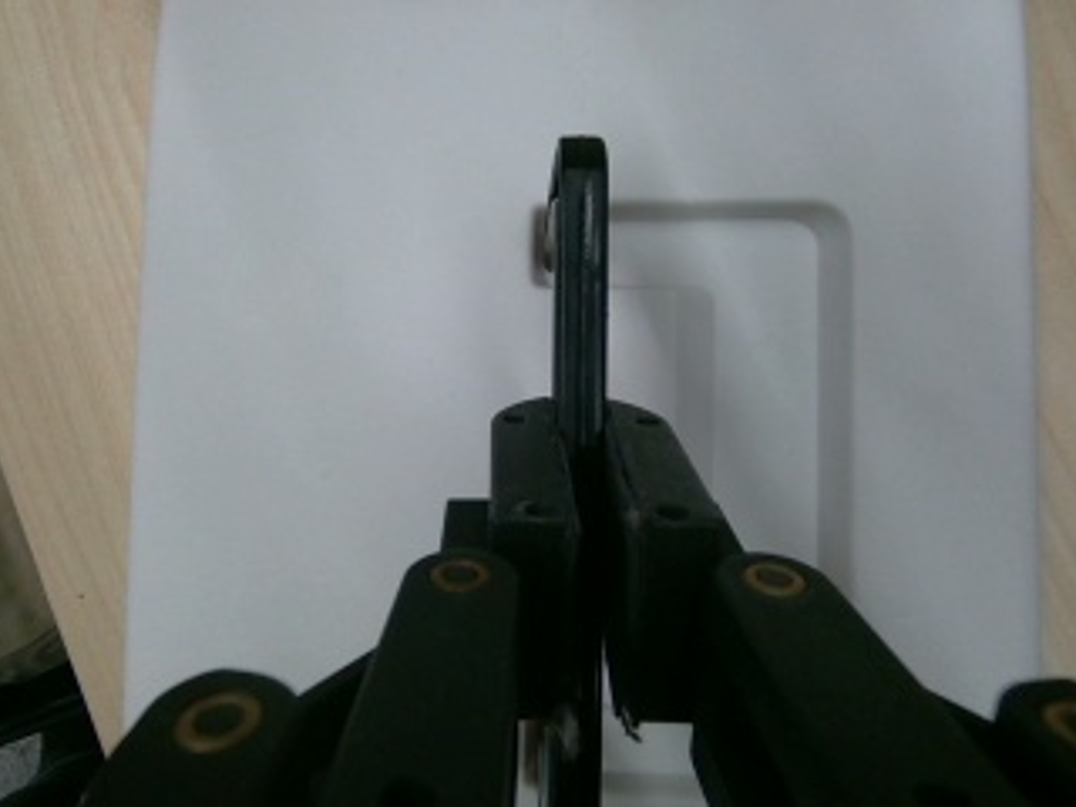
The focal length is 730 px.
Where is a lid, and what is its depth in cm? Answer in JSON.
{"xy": [344, 337], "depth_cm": 15.1}
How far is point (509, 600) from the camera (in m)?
0.069
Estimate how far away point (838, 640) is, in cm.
6.2
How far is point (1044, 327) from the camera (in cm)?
15.7
